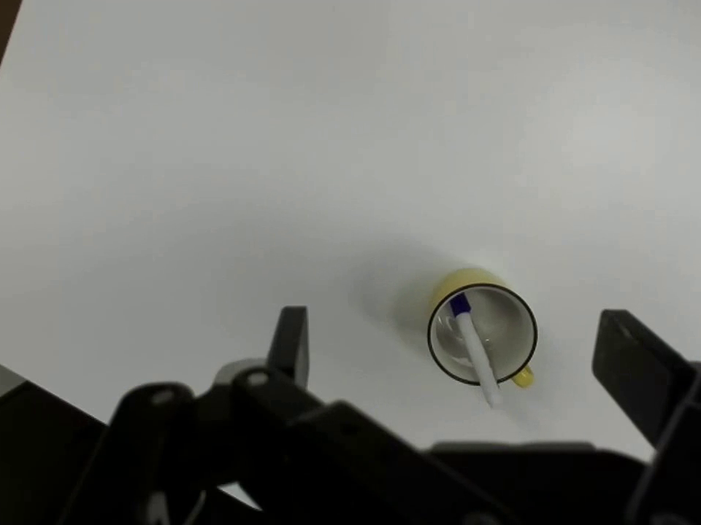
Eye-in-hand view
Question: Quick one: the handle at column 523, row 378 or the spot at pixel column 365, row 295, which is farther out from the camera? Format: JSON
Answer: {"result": "spot at pixel column 365, row 295"}

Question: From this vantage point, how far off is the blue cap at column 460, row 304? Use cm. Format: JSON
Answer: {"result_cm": 51.3}

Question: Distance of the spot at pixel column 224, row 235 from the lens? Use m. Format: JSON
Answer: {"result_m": 0.568}

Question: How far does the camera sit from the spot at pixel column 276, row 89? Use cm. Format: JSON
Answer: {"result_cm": 52.7}

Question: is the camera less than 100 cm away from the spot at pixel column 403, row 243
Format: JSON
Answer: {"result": true}

